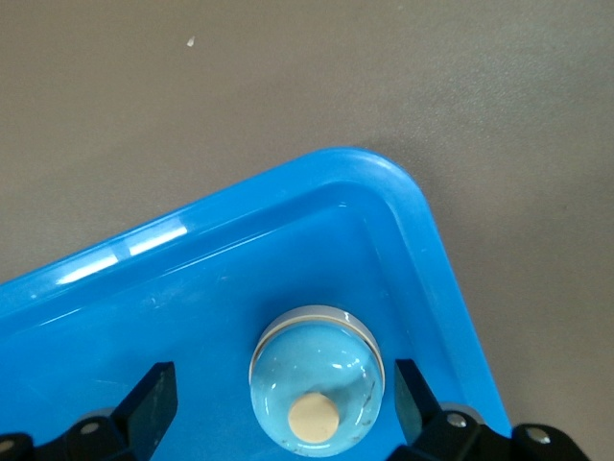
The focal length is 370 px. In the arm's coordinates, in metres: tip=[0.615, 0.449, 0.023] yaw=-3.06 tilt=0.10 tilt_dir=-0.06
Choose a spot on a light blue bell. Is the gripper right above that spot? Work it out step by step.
Light blue bell: pixel (317, 375)
Going straight down, the gripper lands at: (284, 367)
Error right in the picture ≈ 0.015 m
Error up in the picture ≈ 0.004 m
Picture right, in the arm's axes = (cos(yaw), sin(yaw)) = (cos(-3.06), sin(-3.06)) = (-0.997, -0.082)
Picture up, in the arm's axes = (-sin(yaw), cos(yaw)) = (0.082, -0.997)
Move = error right × picture right + error up × picture up = 0.015 × (-0.997, -0.082) + 0.004 × (0.082, -0.997) = (-0.015, -0.005) m
Goal = tip + move = (0.615, 0.449) + (-0.015, -0.005) = (0.600, 0.444) m
Length of the move = √((-0.015)² + (-0.005)²) = 0.016 m
Lined up (within 0.02 m)? 0.016 < 0.02, so yes
